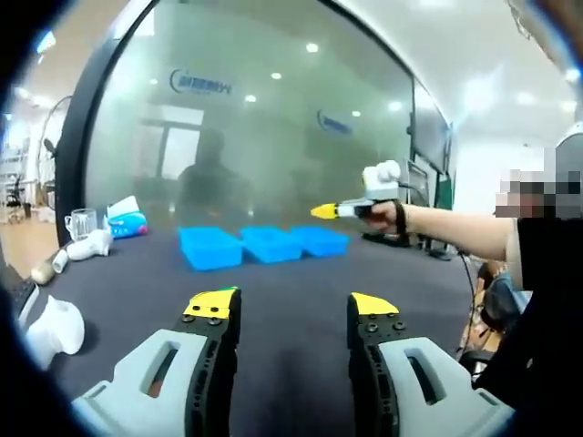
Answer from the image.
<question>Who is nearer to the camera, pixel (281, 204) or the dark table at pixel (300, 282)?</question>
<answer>The dark table at pixel (300, 282).</answer>
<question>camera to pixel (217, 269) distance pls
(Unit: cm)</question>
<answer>About 40 cm.</answer>
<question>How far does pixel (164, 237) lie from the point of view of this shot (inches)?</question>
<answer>About 21 in.</answer>
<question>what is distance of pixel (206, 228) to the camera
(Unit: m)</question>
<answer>About 0.49 m.</answer>
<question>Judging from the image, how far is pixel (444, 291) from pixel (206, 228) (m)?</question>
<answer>About 0.63 m.</answer>
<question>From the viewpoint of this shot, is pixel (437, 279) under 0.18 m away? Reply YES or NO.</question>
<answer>NO.</answer>
